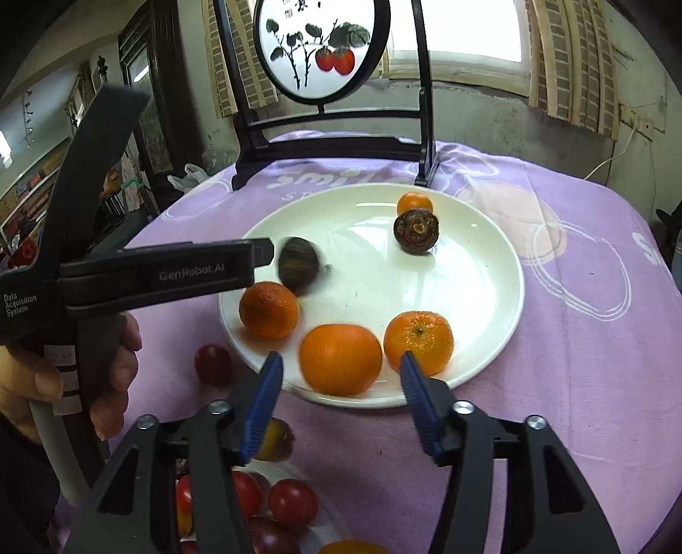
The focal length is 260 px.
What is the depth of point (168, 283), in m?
0.086
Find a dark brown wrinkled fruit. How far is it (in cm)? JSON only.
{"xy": [415, 229], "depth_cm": 22.6}
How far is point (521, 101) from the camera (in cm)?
55.4
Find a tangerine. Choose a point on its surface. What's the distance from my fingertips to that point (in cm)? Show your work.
Where the fingertips would meet: at (344, 362), depth ≈ 12.9 cm
Tangerine: at (268, 308), depth ≈ 17.1 cm
Ahead = object depth − fingertip depth = 17.1 − 12.9 = 4.2 cm
Right of the fingertips ≈ -5.0 cm
Down from the fingertips ≈ -2.4 cm
Straight-line distance = √(ahead² + right² + down²) = √(4.2² + (-5.0)² + (-2.4)²) = 7.0 cm
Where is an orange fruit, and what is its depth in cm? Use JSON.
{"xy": [425, 333], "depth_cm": 14.1}
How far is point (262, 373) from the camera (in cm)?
9.7
